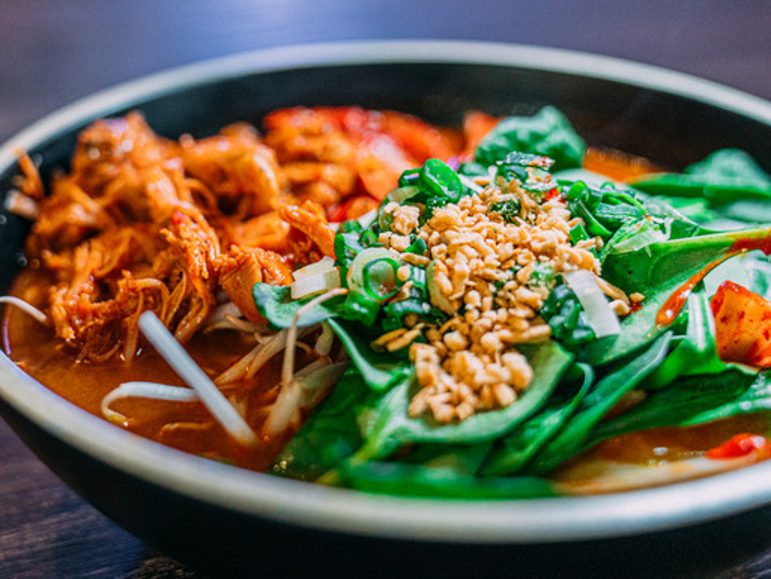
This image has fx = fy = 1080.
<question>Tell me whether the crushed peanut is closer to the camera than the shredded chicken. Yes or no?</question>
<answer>Yes</answer>
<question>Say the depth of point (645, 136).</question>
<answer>309mm</answer>
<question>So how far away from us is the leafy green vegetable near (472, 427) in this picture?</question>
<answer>187mm</answer>
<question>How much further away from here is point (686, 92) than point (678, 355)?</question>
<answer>96mm</answer>
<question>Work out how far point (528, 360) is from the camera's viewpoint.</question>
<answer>199mm</answer>
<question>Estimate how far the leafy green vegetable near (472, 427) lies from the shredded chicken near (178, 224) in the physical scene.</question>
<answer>98mm</answer>
